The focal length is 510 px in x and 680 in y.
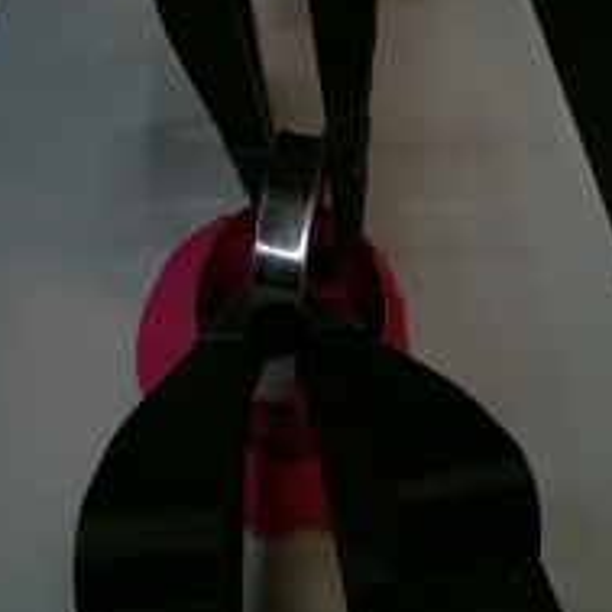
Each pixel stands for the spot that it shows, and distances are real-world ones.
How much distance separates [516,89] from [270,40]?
115 millimetres

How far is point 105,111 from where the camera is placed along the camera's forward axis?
0.218 m

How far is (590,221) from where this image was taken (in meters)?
0.206

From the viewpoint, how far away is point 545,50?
23.6 centimetres

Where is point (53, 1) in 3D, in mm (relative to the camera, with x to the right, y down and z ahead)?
(-127, -114, 239)

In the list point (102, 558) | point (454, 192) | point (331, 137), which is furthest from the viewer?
point (454, 192)

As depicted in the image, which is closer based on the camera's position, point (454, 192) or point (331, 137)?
point (331, 137)

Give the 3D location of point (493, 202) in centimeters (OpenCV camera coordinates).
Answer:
(7.5, -3.1, 20.7)

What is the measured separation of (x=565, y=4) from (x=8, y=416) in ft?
0.930

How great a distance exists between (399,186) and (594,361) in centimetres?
8.5

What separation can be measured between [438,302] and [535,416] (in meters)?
0.043

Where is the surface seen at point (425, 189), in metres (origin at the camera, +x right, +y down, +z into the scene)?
(0.048, -0.036, 0.208)

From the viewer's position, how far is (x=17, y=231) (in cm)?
19.6

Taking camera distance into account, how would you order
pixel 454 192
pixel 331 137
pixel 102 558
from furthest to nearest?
pixel 454 192
pixel 331 137
pixel 102 558

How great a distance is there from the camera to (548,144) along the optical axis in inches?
8.57

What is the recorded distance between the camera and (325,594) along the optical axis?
6.08 inches

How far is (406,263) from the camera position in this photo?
198mm

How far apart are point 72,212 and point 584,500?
0.664 feet

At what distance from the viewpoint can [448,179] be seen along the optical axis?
210 mm

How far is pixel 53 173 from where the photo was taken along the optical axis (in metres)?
0.205

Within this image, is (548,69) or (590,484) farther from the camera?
(548,69)

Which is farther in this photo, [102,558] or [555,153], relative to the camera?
[555,153]

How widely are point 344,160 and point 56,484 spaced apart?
0.406 ft
